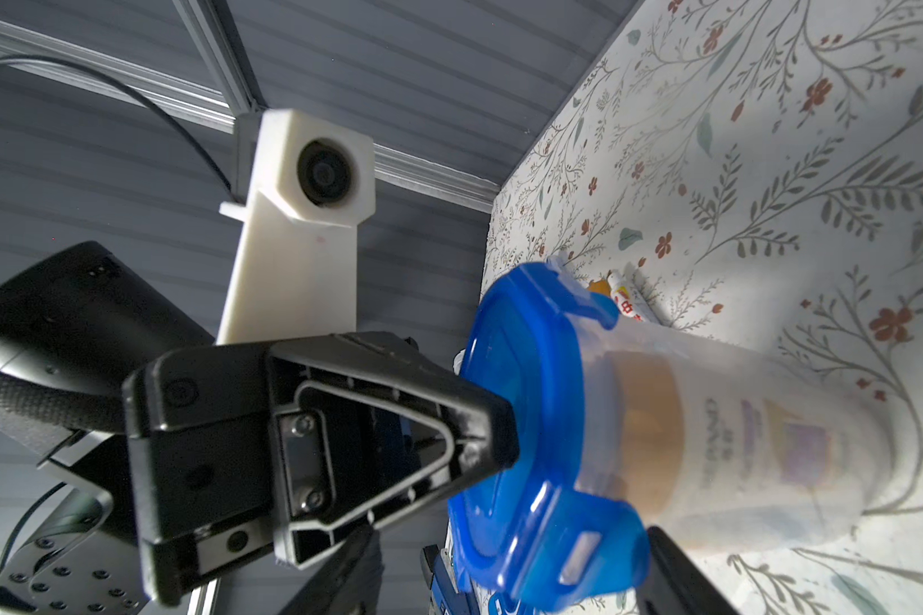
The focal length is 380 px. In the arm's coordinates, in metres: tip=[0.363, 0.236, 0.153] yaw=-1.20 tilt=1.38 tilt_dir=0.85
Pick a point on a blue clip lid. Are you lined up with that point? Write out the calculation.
Blue clip lid: at (523, 516)
Going straight down, the gripper lands at: (869, 570)
Error right in the image ≈ 0.013 m (measured parallel to the ground, though from here the point appears left of the landing spot)
Error up in the image ≈ 0.005 m
Image right, in the arm's axes = (cos(yaw), sin(yaw)) = (cos(-1.20), sin(-1.20)) = (0.362, -0.932)
Image up, in the arm's axes = (-sin(yaw), cos(yaw)) = (0.932, 0.362)
Move = error right · image right + error up · image up = 0.013 · (0.362, -0.932) + 0.005 · (0.932, 0.362) = (0.009, -0.010) m
Goal = tip + move = (0.363, 0.236) + (0.009, -0.010) = (0.372, 0.226) m
Length of the move = √(0.009² + (-0.010)²) = 0.013 m
Lined up (within 0.02 m)? 0.013 < 0.02, so yes
